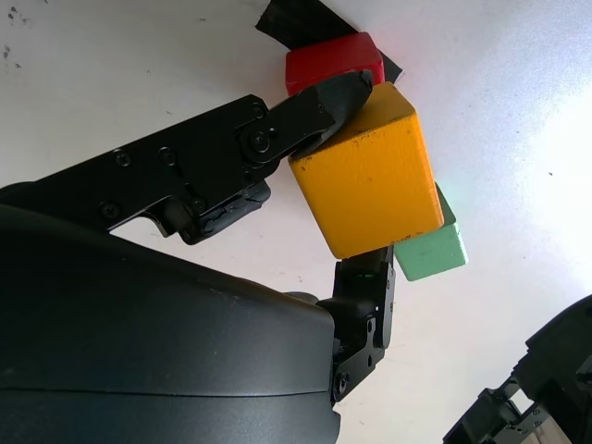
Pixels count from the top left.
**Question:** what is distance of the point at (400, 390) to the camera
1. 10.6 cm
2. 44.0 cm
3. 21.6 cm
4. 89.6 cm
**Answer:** 2

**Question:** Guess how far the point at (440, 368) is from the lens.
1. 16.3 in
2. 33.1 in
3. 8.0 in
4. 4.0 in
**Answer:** 1

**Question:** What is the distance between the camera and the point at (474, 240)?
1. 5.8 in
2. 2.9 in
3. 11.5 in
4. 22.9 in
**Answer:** 3

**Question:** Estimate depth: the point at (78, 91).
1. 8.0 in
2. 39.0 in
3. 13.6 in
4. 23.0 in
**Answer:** 1

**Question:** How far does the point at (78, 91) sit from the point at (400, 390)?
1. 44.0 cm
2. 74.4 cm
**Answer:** 1

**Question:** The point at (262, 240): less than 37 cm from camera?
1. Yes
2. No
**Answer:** 1

